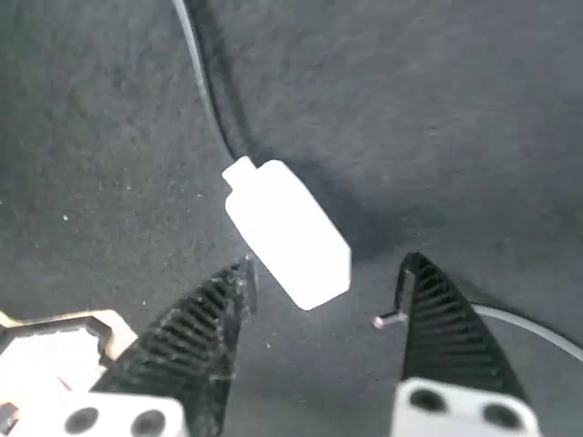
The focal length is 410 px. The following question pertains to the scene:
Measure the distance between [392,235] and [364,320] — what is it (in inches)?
1.95

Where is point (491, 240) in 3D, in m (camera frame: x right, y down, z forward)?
(0.078, 0.010, 0.159)

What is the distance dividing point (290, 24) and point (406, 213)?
0.078 meters

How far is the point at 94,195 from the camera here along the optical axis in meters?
0.164

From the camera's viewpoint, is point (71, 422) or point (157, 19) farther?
point (157, 19)

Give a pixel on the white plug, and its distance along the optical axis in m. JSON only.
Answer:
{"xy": [287, 232], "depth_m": 0.136}

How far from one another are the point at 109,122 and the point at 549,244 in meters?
0.169

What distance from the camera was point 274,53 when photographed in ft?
0.427

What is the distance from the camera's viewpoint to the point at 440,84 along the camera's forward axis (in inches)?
5.15

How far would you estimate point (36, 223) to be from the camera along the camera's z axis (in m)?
0.176

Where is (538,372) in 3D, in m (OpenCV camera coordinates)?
(0.120, 0.076, 0.198)

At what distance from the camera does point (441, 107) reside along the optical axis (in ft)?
0.441

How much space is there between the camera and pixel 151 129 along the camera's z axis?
14.7cm

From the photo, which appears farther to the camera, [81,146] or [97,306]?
[97,306]

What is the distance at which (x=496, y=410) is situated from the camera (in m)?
0.073

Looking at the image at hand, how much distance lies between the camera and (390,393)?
0.705 ft

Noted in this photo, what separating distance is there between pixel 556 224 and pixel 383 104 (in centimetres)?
8.0

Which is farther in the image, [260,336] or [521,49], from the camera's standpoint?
[260,336]
